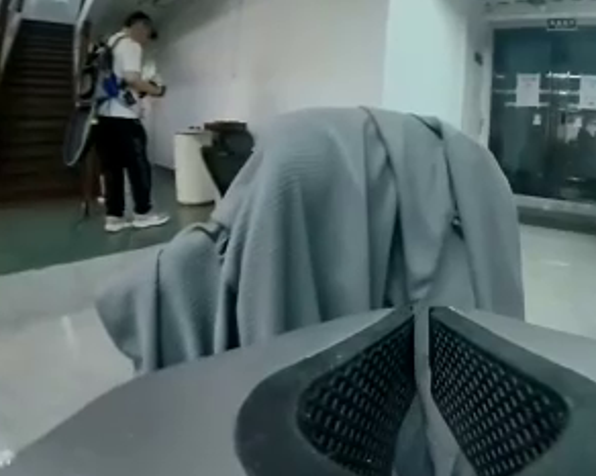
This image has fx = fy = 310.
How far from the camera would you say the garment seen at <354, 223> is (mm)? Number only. 307
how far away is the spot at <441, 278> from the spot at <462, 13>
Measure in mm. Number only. 3344
